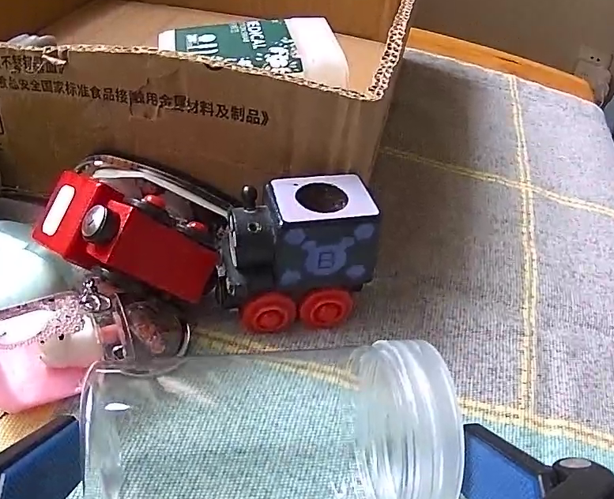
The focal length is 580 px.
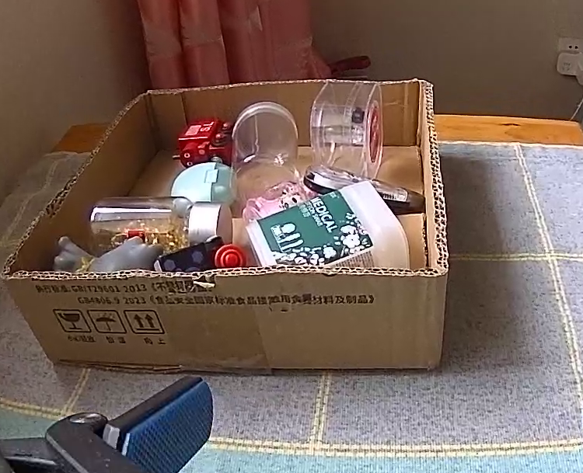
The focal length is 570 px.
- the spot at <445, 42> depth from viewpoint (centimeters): 136
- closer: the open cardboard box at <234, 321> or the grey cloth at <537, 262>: open cardboard box
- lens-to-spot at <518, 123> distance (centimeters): 53
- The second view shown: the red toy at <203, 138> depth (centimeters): 47
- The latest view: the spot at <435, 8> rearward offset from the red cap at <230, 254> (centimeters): 98
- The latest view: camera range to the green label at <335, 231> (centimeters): 33
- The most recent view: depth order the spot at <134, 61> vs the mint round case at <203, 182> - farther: spot at <134, 61>
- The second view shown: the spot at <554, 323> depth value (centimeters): 33
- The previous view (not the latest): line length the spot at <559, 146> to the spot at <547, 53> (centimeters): 109
